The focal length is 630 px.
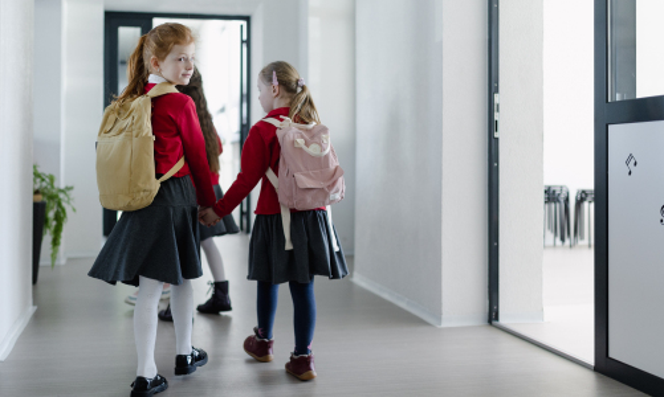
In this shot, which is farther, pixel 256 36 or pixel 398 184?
pixel 256 36

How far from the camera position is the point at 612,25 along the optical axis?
2237 mm

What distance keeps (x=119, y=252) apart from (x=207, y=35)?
5065 millimetres

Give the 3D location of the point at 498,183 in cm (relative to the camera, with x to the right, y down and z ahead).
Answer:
(79, -7, 300)

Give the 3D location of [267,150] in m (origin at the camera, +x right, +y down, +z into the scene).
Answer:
(-0.22, -0.17, 2.16)

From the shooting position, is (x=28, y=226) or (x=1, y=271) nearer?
(x=1, y=271)

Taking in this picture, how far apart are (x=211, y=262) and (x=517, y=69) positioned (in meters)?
1.77

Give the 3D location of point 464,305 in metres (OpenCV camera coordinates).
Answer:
(0.63, 0.50, 3.00)

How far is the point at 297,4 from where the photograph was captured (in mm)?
5860

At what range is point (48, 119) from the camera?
16.8 feet

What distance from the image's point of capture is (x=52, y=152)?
512 centimetres

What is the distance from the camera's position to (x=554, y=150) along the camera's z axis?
6.32 metres

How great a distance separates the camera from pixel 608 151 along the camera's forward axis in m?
2.25

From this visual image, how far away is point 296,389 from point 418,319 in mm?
1170

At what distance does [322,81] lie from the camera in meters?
5.44

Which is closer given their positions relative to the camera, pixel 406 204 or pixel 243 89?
pixel 406 204

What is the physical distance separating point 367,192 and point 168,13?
10.4 ft

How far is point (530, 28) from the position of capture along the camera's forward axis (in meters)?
2.99

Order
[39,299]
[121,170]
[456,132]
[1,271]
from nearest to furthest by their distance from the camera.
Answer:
[121,170], [1,271], [456,132], [39,299]

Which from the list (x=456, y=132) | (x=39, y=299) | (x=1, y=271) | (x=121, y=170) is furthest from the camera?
(x=39, y=299)

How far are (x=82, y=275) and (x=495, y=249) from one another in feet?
9.54

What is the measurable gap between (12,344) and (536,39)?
8.80 feet

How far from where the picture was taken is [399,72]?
11.4 ft
